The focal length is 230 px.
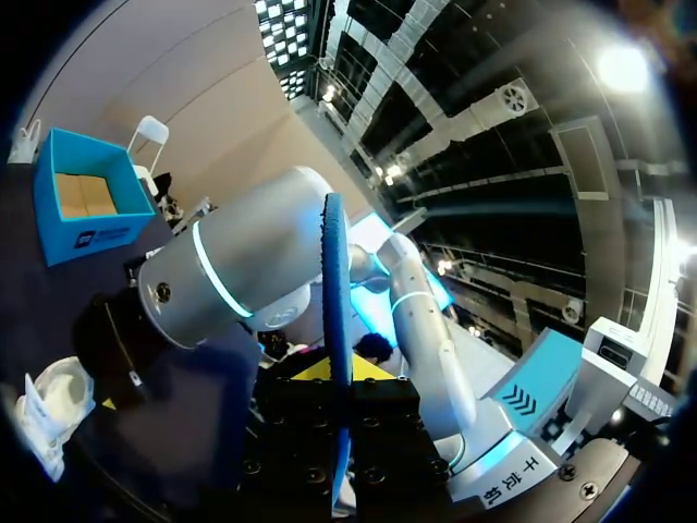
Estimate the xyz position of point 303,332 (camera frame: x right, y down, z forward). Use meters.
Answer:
(-0.412, 0.631, 2.106)

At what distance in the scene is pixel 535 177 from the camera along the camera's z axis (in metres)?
3.201

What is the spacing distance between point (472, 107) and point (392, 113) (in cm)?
260.9

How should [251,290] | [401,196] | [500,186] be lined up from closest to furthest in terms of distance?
[251,290] → [500,186] → [401,196]

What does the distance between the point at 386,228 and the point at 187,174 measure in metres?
2.186

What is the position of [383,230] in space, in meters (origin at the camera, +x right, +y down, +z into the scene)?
(0.306, -0.296, 1.866)

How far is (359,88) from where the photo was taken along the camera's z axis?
5.064m

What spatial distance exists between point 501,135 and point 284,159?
14.145ft

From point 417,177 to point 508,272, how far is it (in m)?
3.858

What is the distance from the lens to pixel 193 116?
154.1 cm

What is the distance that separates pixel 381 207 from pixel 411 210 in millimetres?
1058

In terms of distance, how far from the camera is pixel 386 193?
7913mm

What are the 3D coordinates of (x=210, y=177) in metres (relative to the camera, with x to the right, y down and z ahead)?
(-1.474, -0.969, 2.050)

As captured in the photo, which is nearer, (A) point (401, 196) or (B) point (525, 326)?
(B) point (525, 326)

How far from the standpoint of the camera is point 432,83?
3.455 metres

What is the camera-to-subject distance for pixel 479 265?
6.086 meters

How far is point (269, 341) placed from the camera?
150.6 cm

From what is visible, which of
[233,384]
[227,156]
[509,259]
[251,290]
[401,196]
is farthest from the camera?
[401,196]

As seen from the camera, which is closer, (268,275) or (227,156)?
(268,275)

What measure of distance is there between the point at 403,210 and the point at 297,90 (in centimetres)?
600.0

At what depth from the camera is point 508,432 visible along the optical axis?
0.949ft

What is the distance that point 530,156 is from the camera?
304.0 centimetres
